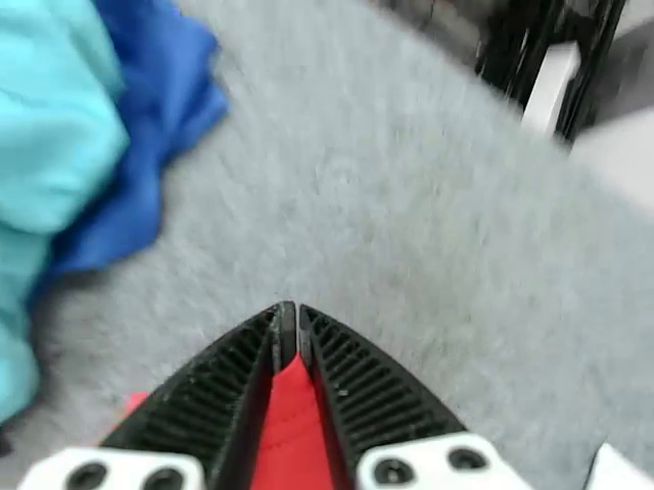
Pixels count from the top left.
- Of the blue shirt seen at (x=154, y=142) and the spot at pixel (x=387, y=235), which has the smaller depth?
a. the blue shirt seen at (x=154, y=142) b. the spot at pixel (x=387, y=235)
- a. the blue shirt seen at (x=154, y=142)
